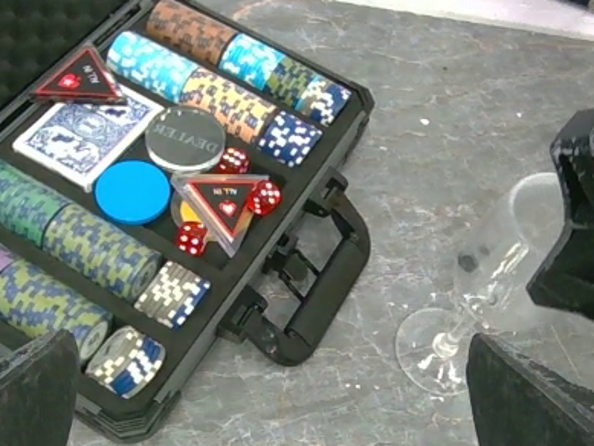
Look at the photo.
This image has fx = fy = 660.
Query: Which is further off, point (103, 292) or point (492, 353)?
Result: Point (103, 292).
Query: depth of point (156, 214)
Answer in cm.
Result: Roughly 45 cm.
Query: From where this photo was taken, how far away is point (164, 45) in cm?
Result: Roughly 54 cm.
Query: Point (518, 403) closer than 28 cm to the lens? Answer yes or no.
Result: Yes.
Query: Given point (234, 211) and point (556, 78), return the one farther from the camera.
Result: Point (556, 78).
